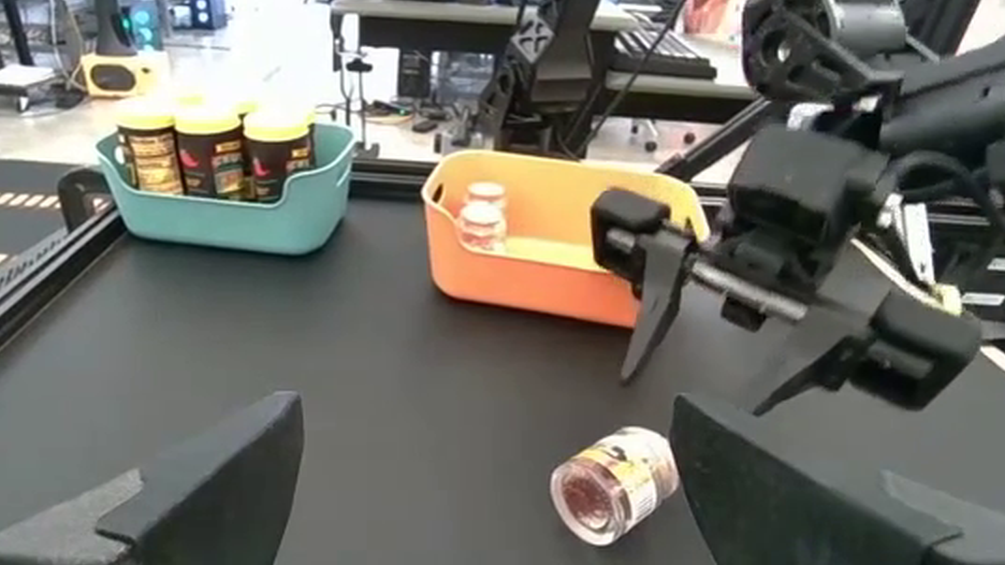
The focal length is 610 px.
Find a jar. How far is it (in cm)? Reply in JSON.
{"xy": [616, 479], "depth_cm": 27.6}
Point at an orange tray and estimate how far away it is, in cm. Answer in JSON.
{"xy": [545, 277], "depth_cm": 44.1}
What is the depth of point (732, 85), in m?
0.902
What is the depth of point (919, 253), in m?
0.558
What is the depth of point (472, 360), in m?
0.418
